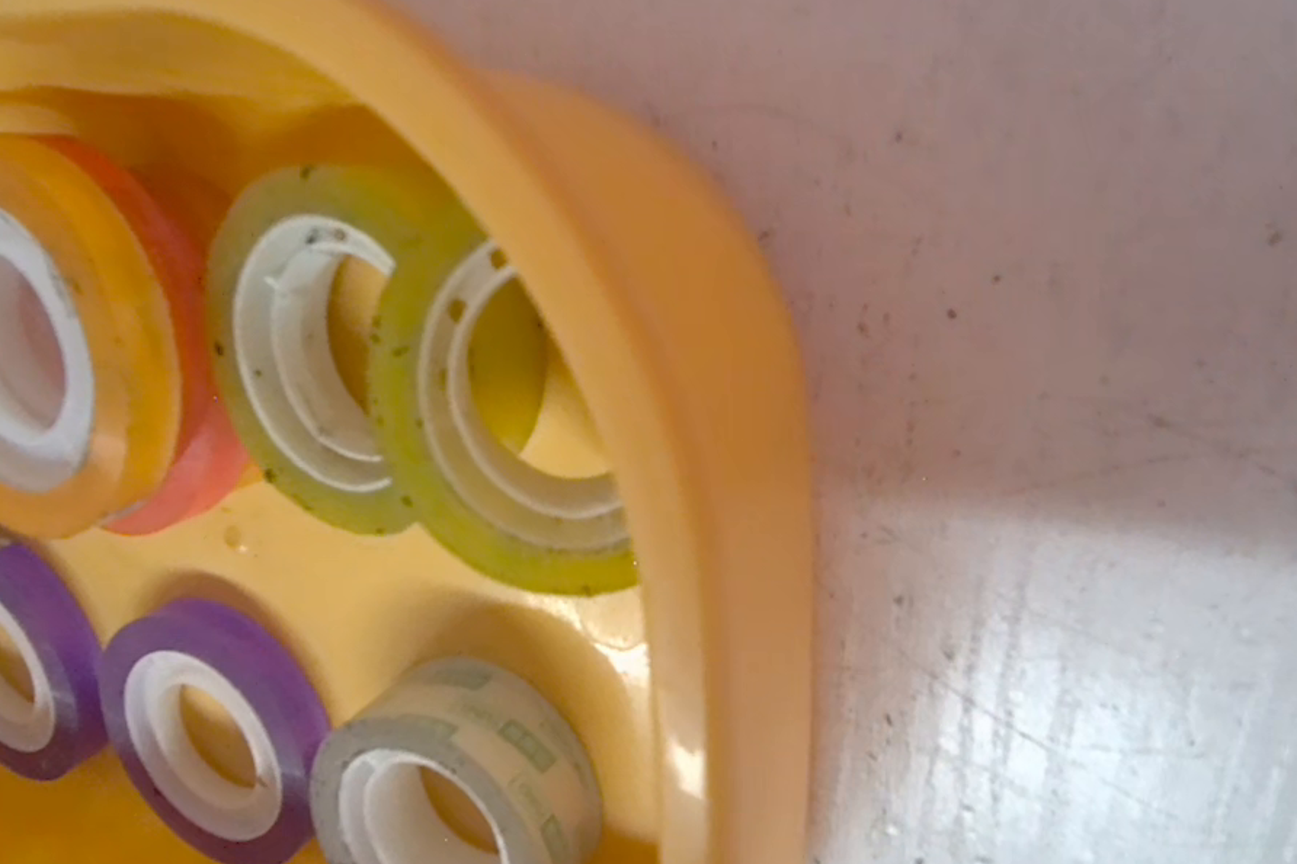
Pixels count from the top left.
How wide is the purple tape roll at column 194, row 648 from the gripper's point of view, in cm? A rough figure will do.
5 cm
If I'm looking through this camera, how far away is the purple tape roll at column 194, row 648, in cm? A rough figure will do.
17 cm
